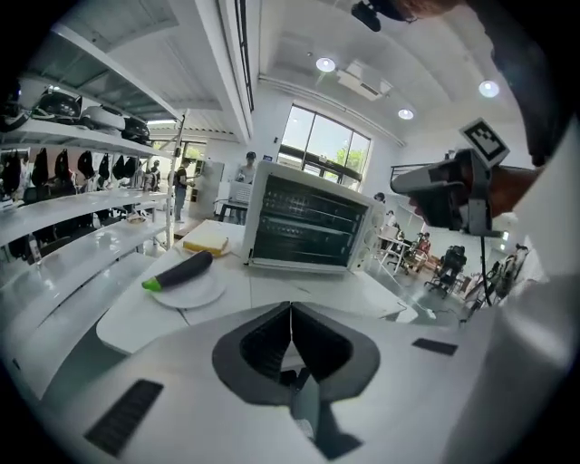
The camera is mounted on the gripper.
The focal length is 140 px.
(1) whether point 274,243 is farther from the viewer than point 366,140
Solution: no
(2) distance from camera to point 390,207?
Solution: about 5.21 m
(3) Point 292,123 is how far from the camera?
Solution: about 4.16 m
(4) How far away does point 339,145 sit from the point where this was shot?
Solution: about 4.62 m
